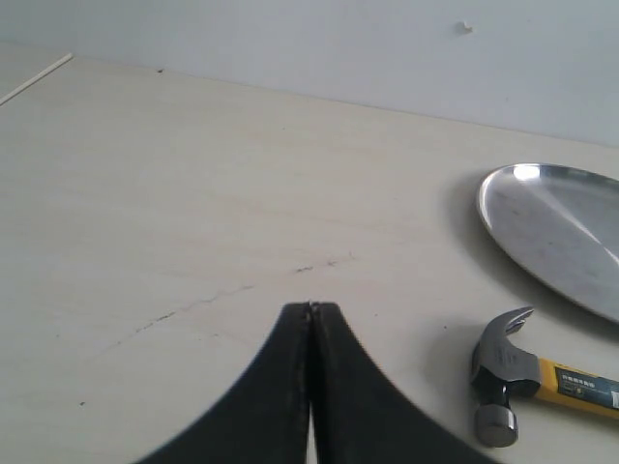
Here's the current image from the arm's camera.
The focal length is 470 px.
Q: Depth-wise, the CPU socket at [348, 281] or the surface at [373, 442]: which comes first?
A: Can't see any CPU socket.
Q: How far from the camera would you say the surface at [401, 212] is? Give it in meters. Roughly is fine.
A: 0.47
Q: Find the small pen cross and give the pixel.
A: No small pen cross in this image.
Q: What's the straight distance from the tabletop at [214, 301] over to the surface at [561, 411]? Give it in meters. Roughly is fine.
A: 0.24
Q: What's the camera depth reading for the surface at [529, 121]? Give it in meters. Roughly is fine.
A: 0.67
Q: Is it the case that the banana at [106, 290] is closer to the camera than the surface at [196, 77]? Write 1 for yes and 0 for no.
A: Not in frame.
